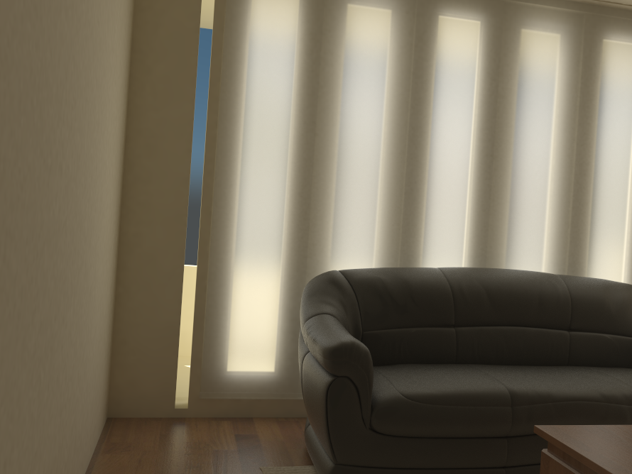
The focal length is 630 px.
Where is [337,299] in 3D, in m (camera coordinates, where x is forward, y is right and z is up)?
(3.24, 0.11, -0.32)

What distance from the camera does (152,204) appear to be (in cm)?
341

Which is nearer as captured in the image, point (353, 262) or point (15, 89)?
point (15, 89)

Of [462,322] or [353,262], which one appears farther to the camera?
[353,262]

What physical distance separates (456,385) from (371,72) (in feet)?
6.01

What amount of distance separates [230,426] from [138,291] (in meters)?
0.87

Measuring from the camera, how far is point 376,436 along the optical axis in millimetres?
2616

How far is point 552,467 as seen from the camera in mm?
2072

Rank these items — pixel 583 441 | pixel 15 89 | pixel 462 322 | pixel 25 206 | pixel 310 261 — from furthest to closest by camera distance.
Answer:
pixel 310 261, pixel 462 322, pixel 583 441, pixel 25 206, pixel 15 89

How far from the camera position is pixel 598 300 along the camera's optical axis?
11.5 ft

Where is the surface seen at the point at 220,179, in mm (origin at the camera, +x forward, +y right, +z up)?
(3458, -524, 318)

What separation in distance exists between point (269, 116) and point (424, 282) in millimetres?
1249

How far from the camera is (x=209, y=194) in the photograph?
3.47 metres

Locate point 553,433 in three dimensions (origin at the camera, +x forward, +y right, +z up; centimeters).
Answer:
(207, 78, -65)

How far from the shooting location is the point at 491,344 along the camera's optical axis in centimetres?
332

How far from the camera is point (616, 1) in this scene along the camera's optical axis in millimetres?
3815

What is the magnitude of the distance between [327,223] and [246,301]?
626 millimetres

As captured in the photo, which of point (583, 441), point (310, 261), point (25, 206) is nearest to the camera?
point (25, 206)

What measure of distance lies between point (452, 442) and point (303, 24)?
7.62 ft

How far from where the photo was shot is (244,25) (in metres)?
3.45

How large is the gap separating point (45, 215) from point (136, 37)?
6.71 ft

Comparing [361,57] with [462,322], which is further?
[361,57]

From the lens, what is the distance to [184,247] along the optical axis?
3.45 meters
